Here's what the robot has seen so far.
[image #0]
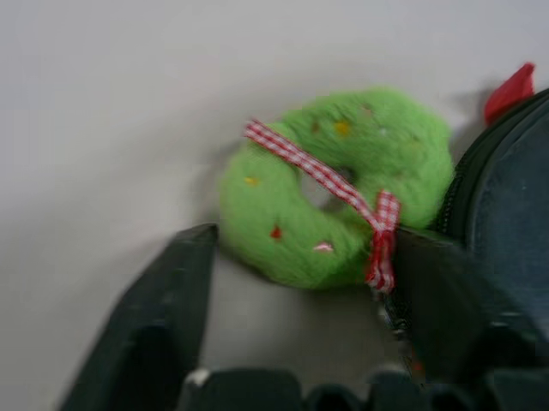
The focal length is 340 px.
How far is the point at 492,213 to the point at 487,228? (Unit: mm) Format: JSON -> {"value_mm": 5}
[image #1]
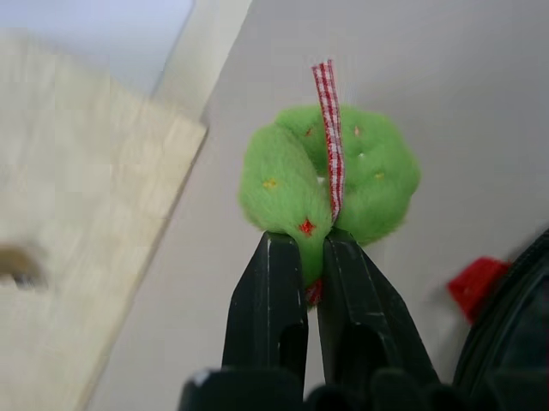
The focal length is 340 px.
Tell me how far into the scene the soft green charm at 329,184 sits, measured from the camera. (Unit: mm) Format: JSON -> {"value_mm": 96}
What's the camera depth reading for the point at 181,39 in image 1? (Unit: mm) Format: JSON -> {"value_mm": 427}
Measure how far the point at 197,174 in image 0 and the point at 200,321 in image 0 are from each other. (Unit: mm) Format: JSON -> {"value_mm": 47}
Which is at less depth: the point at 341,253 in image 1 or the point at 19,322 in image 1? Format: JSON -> {"value": "point at 341,253 in image 1"}
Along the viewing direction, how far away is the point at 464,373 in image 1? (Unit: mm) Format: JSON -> {"value_mm": 107}
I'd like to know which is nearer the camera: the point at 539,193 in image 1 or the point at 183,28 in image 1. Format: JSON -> {"value": "point at 539,193 in image 1"}
